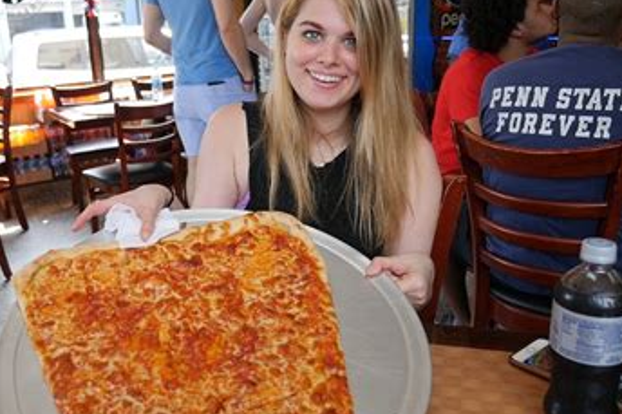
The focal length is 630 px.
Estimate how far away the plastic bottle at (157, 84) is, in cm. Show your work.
Edge pixels: (156, 69), (157, 100)
Physical span: about 24.4 cm
Span in pixels = sqrt((157 - 156)^2 + (100 - 69)^2) = 31 px
Depth = focal length * physical span / span in pixels = 630 * 24.4 / 31 = 495.9 cm
